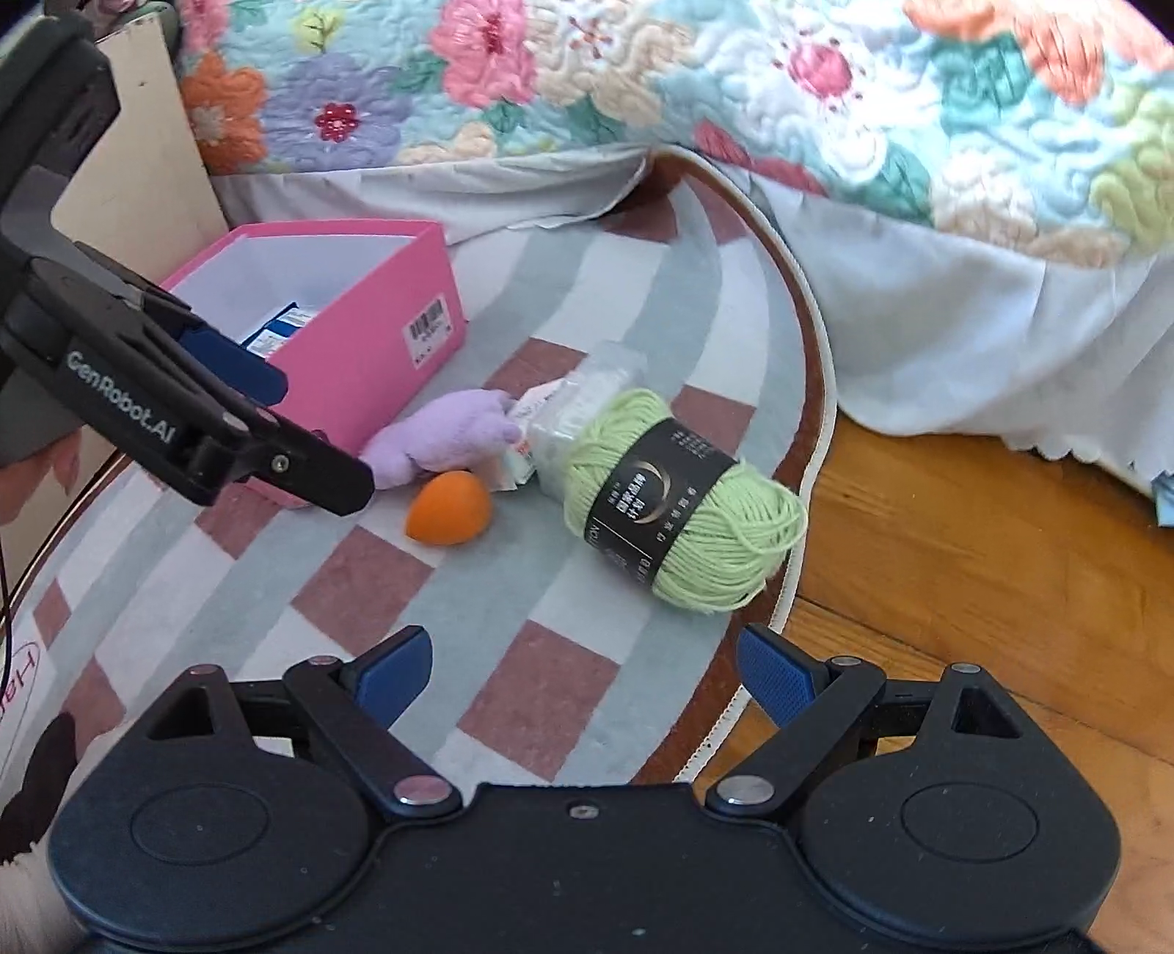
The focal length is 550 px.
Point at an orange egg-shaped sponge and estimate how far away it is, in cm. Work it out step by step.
Position in the image: (450, 508)
Edge pixels: (439, 546), (464, 471)
Span in the image = √((464 − 439)² + (546 − 471)²) = 79 px
Real span ≈ 4.5 cm
Distance = focal length × real span / span in the image = 550 × 4.5 / 79 = 31.3 cm
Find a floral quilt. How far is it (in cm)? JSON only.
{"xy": [660, 82], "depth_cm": 28.2}
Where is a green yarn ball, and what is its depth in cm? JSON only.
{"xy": [674, 514], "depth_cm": 24.2}
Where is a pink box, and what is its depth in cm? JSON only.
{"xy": [381, 322], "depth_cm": 32.8}
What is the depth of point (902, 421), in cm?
34.3
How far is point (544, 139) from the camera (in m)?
0.403
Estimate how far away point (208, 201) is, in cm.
39.6
